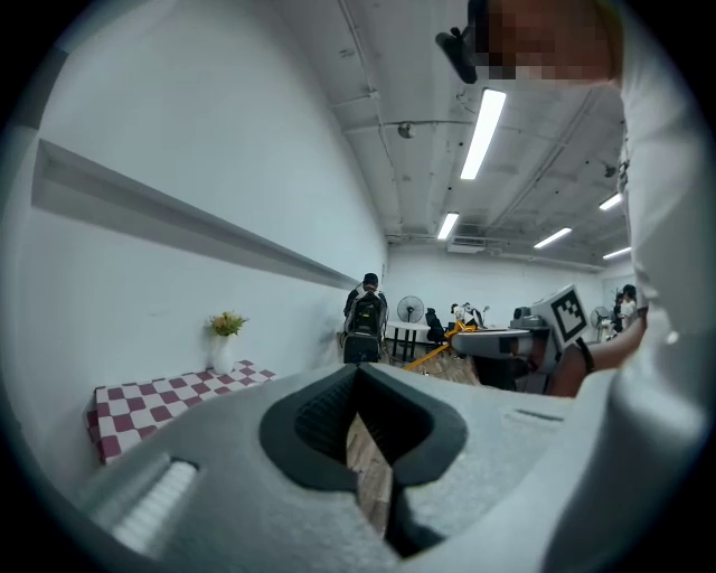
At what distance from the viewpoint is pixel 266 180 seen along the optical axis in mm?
777

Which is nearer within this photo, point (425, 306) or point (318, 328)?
point (318, 328)

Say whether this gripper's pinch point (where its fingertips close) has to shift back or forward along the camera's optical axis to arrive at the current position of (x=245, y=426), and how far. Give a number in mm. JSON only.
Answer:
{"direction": "back", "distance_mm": 66}

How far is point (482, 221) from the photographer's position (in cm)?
359.4

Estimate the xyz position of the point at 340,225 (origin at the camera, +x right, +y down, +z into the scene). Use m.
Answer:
(-0.188, -0.639, 1.753)

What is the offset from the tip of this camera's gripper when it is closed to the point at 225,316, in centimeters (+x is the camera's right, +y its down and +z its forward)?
(-64.8, 9.8, 57.7)

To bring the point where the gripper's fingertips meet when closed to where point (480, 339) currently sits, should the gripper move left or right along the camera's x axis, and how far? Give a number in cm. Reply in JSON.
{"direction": "right", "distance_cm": 15.2}

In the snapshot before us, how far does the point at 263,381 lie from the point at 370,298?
1042 millimetres

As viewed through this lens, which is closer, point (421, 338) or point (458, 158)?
point (458, 158)

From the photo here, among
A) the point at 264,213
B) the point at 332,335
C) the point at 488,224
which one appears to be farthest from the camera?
the point at 488,224

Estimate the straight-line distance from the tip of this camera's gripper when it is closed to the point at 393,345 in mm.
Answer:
4217

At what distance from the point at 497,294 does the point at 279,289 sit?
5592 millimetres

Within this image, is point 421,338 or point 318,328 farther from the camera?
point 421,338

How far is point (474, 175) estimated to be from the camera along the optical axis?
64.73 inches

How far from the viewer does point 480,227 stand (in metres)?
3.885

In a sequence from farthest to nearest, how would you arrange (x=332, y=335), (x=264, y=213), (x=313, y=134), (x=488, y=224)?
(x=488, y=224) > (x=332, y=335) > (x=313, y=134) > (x=264, y=213)

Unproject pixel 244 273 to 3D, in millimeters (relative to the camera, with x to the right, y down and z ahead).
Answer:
(-670, -66, 887)

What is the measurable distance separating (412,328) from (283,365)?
2.620 m

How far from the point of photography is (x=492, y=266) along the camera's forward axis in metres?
4.325

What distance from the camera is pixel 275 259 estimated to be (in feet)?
3.687

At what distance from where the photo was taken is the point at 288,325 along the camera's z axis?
129.3 cm

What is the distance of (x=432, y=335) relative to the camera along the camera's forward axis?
12.987 feet

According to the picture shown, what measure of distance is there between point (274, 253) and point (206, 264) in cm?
49.0

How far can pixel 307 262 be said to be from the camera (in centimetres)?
142.1

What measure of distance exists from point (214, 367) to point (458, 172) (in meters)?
3.737

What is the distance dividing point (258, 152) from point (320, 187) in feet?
2.195

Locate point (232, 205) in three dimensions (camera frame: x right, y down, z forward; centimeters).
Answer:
(-56.5, -35.8, 61.4)
